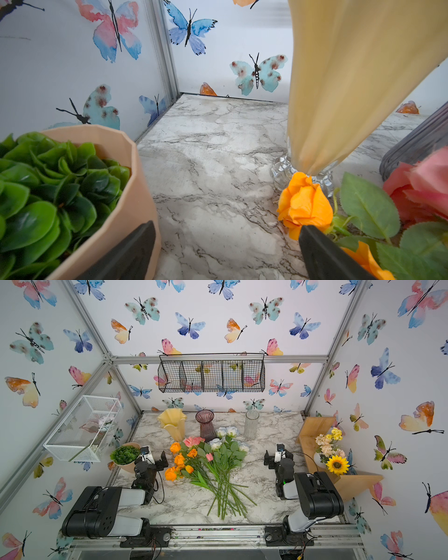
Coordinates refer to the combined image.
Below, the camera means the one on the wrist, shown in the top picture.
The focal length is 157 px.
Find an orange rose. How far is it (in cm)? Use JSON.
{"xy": [305, 203], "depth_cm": 16.8}
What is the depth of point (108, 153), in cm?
15.1
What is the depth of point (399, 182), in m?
0.17
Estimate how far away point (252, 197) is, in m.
0.23
